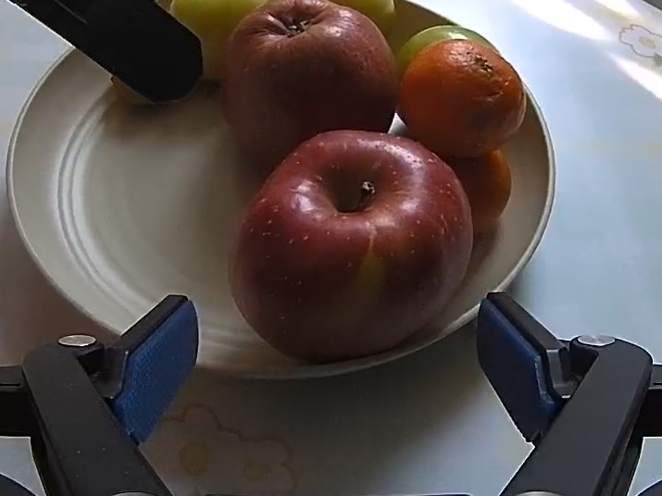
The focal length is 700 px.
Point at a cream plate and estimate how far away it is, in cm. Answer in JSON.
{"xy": [74, 184], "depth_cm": 24.6}
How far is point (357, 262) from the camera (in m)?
0.167
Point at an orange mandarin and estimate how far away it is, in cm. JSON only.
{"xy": [463, 96], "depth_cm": 20.9}
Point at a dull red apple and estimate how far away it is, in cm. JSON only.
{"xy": [310, 68], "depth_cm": 22.1}
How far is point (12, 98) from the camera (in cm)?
29.1
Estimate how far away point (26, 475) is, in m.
0.162
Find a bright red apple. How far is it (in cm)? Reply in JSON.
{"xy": [356, 254], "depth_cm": 16.8}
